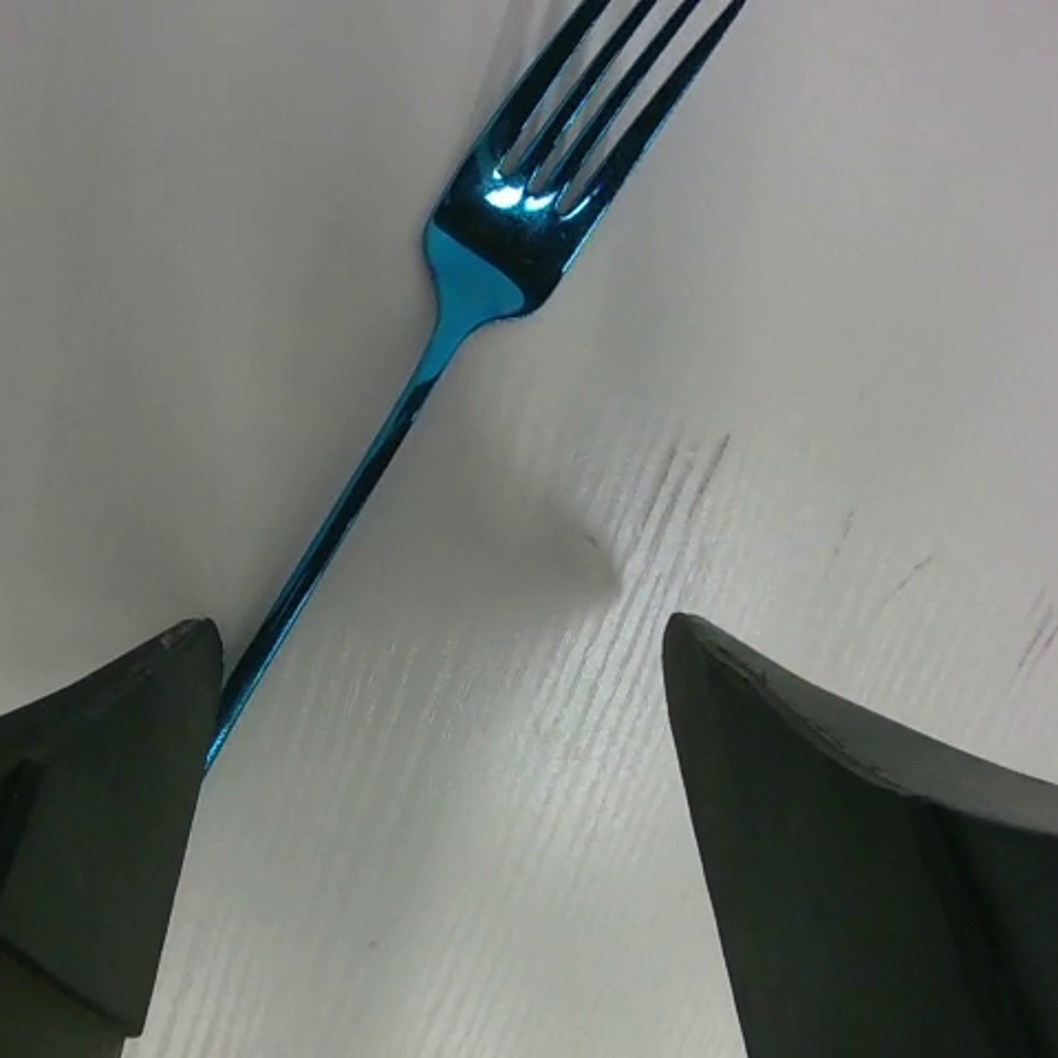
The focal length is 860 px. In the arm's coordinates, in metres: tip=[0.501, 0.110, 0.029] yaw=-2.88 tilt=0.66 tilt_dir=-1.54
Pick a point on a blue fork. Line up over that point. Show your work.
Blue fork: pixel (455, 331)
Spot straight below the gripper: (428, 622)
Gap right in the image ≈ 0.005 m
Gap up in the image ≈ 0.053 m
Image right, in the arm's axes = (cos(yaw), sin(yaw)) = (cos(-2.88), sin(-2.88)) = (-0.966, -0.259)
Image up, in the arm's axes = (-sin(yaw), cos(yaw)) = (0.259, -0.966)
Move = gap right · image right + gap up · image up = 0.005 · (-0.966, -0.259) + 0.053 · (0.259, -0.966) = (0.009, -0.052) m
New position = tip + move = (0.501, 0.110) + (0.009, -0.052) = (0.510, 0.058) m
Distance to move = √(0.009² + (-0.052)²) = 0.053 m
Lined up before the move (within 0.02 m)? 0.053 ≥ 0.02, so no
